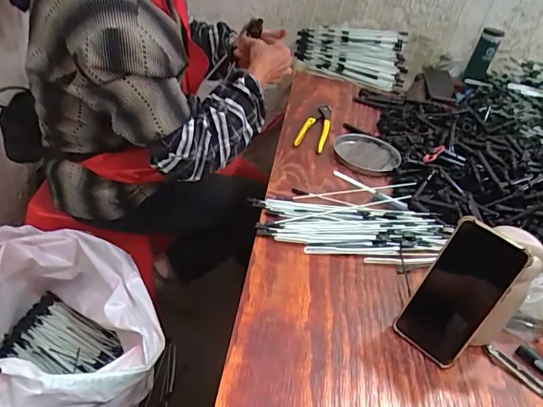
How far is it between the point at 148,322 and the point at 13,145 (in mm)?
450

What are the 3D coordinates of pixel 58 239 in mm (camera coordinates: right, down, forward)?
(-439, 74, 866)

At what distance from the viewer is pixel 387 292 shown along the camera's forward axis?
568mm

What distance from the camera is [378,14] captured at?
4.396ft

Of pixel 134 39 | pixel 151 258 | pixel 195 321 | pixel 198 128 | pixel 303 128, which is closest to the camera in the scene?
pixel 134 39

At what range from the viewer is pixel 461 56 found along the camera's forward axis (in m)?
1.309

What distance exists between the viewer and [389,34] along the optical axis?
1.286m

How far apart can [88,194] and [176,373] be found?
1.940 ft

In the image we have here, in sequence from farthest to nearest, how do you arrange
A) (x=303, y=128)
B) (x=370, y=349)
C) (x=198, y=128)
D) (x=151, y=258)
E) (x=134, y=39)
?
1. (x=151, y=258)
2. (x=303, y=128)
3. (x=198, y=128)
4. (x=134, y=39)
5. (x=370, y=349)

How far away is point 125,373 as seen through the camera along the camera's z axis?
0.685 metres

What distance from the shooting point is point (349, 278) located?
0.574 m

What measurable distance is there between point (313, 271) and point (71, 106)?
474 mm

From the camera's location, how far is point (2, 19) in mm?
1003

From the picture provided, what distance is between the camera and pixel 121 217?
868 mm

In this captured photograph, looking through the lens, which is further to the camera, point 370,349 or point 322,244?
point 322,244

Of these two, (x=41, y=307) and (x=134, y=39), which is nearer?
(x=134, y=39)

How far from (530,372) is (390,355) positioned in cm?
17.2

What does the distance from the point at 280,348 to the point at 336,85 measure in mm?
817

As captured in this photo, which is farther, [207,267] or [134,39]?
[207,267]

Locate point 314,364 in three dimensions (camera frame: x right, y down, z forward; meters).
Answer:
(0.047, 0.177, 0.460)

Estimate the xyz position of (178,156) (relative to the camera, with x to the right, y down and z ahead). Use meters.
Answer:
(-0.148, -0.074, 0.663)

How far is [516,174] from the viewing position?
728mm

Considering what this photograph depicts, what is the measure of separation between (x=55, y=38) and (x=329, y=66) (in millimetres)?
769
